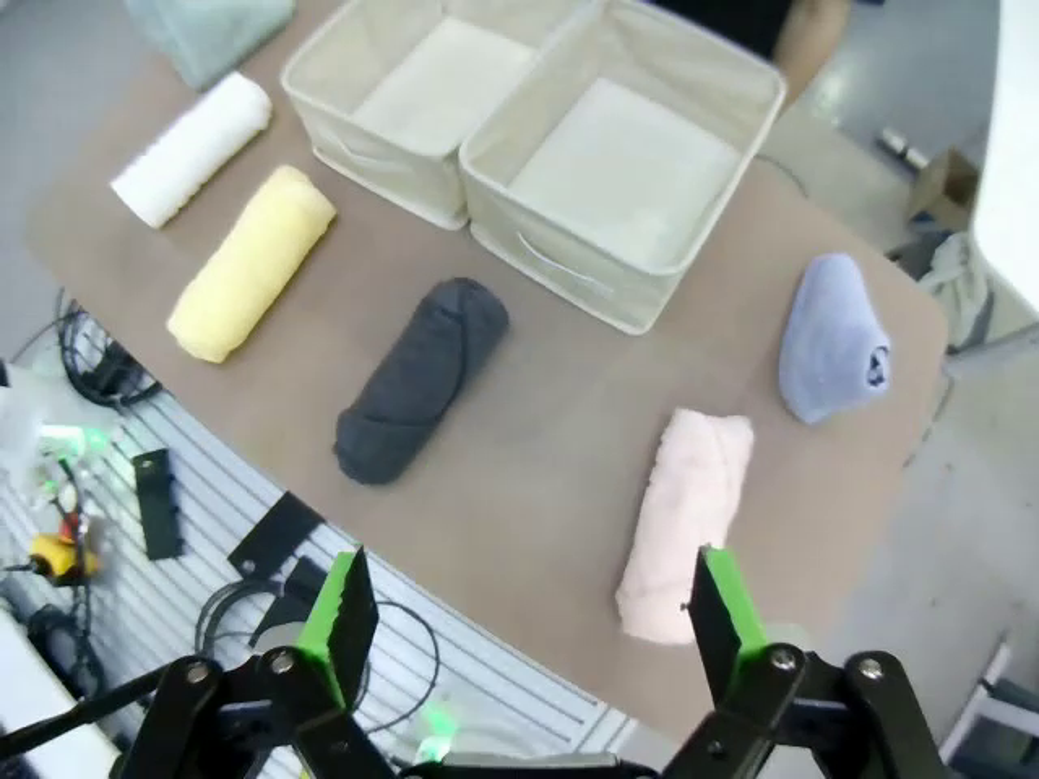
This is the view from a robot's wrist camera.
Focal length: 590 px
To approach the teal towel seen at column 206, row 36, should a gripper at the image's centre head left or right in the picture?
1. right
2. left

2. left

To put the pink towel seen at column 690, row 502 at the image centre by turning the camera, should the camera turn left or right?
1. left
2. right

2. right

